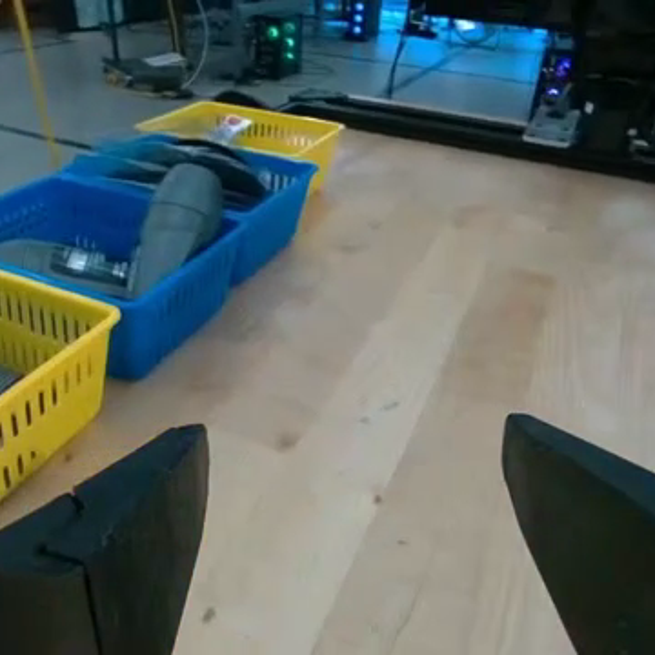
Under 16 centimeters from my fingertips to the blue bin at pixel column 73, row 211? (yes/no)
=> no
